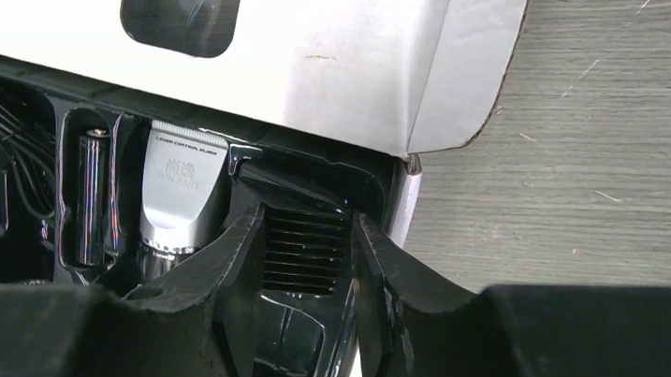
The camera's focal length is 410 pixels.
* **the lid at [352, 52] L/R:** Right
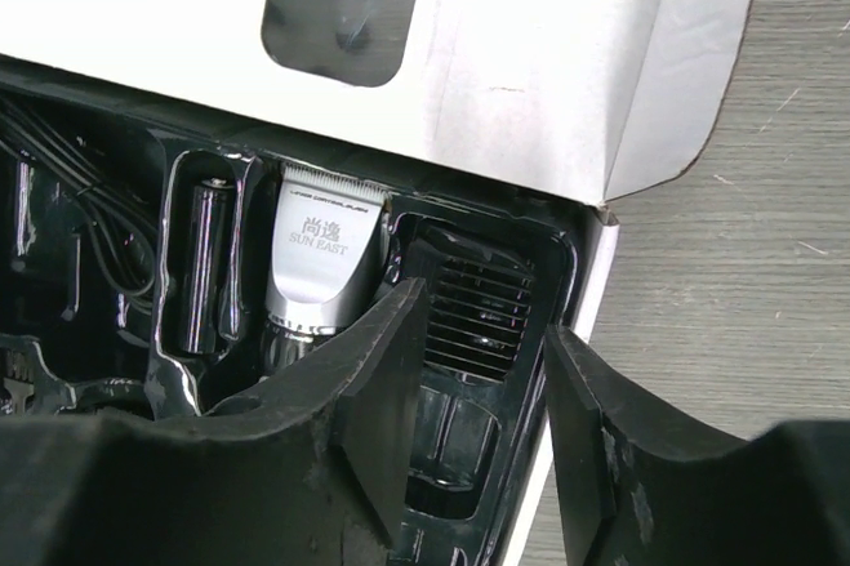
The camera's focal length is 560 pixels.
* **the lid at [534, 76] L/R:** Right
